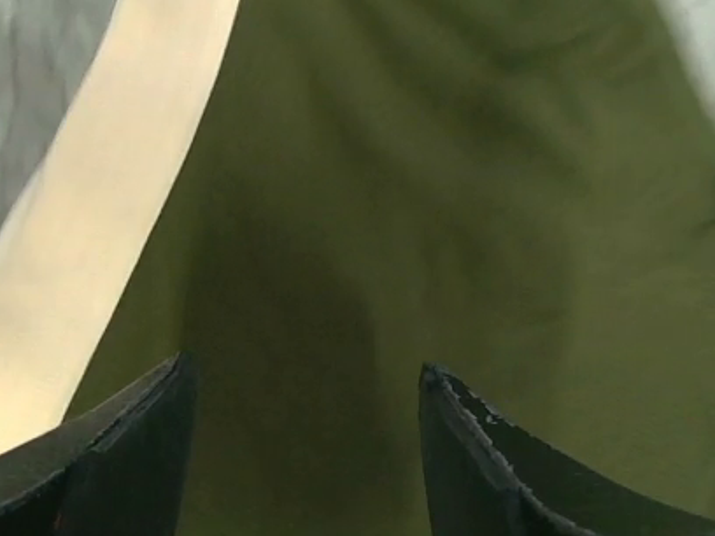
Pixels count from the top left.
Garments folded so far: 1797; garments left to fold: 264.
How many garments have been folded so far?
So far, 1797 garments have been folded.
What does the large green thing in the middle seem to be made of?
Soft fabric
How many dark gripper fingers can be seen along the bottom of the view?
There are two dark gripper fingers.
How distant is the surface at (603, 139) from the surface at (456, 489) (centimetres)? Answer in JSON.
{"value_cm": 14.5}
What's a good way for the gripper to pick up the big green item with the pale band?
Gently pinch a fold and lift
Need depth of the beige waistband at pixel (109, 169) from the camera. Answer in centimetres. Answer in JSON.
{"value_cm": 19.7}
